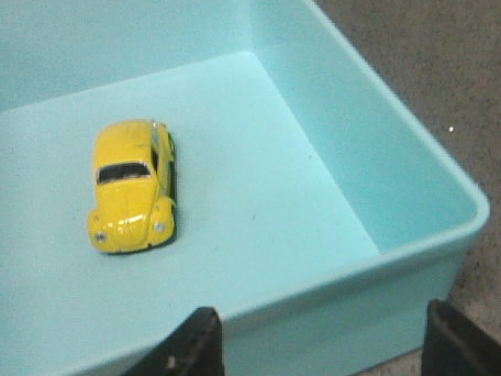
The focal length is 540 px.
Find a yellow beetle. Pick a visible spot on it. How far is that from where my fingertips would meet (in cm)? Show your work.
Where the fingertips would meet: pixel (316, 368), depth ≈ 11.6 cm
Yellow beetle: pixel (131, 219), depth ≈ 29.7 cm
Forward = object depth − fingertip depth = 29.7 − 11.6 = 18.1 cm
Right of the fingertips ≈ -10.2 cm
Down from the fingertips ≈ -3.0 cm
Distance = √(forward² + right² + down²) = √(18.1² + (-10.2)² + (-3.0)²) = 21.0 cm
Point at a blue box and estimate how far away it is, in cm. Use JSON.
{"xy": [325, 214], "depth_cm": 32.1}
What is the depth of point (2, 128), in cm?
38.2
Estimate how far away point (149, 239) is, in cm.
30.0
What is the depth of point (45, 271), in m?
0.30
